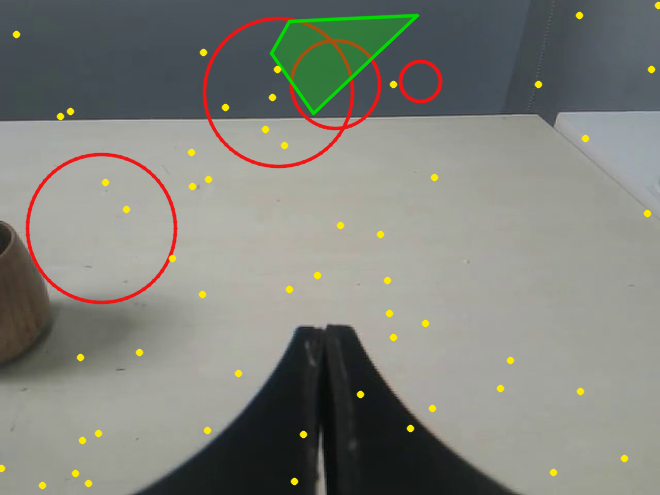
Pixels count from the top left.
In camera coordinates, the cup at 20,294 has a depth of 31 cm.
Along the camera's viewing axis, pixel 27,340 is 32 cm out.
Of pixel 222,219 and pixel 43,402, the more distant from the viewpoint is pixel 222,219.
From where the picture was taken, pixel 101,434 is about 29 cm away.
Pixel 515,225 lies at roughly 48 cm from the camera.
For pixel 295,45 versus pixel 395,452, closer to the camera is pixel 395,452.
